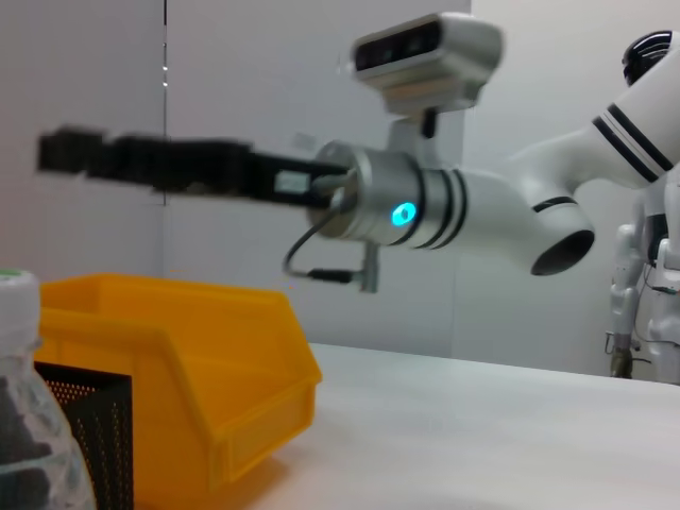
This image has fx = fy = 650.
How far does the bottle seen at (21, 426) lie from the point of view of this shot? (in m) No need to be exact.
About 0.17 m
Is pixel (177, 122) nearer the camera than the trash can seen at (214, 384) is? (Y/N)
N
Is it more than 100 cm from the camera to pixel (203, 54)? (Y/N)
N
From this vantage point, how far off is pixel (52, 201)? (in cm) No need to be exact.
About 64 cm
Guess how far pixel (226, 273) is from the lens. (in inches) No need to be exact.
About 34 in
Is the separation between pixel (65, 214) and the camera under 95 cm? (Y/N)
Y
